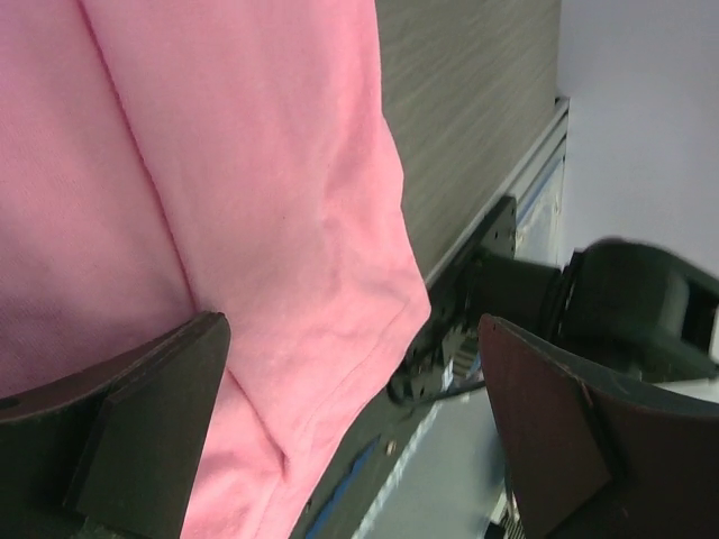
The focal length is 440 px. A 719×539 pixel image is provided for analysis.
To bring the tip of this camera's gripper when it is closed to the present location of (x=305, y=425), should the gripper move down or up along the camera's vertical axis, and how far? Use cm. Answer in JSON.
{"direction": "down", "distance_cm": 4.8}

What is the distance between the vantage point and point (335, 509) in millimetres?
245

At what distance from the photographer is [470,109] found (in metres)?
0.292

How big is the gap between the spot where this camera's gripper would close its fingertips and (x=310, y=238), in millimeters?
44

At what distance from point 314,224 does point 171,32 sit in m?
0.081

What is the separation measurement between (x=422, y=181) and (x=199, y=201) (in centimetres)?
15.4

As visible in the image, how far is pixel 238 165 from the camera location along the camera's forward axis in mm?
143

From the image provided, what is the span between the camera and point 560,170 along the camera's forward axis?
20.88 inches

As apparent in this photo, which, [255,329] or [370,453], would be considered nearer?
[255,329]

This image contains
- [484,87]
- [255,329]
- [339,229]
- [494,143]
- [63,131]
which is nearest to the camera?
[63,131]

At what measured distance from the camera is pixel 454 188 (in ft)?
0.979

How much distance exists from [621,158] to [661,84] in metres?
0.089

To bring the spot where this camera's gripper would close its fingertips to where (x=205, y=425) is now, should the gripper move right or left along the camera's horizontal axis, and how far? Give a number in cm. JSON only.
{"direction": "left", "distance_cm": 4.3}

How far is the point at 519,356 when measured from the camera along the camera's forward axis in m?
0.114

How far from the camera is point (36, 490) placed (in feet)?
0.206

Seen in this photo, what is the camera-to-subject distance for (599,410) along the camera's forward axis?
3.03 inches

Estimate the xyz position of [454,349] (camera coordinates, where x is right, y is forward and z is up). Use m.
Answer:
(0.071, 0.335, -0.059)

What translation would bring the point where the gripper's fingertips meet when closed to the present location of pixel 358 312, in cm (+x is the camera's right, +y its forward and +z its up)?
(0.3, 6.1, -0.1)

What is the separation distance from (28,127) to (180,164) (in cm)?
3.6

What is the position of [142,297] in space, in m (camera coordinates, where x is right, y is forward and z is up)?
(-0.064, 0.129, -0.007)

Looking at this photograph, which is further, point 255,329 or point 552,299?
point 552,299

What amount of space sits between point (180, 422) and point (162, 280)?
0.145 feet

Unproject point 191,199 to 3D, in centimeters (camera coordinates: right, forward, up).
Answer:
(-5.1, 13.2, 2.2)

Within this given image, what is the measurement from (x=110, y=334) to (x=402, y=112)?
0.170 meters

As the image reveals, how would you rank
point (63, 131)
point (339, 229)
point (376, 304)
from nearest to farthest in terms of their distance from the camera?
1. point (63, 131)
2. point (339, 229)
3. point (376, 304)

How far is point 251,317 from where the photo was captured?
161 mm

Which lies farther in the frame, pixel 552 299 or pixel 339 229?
pixel 552 299
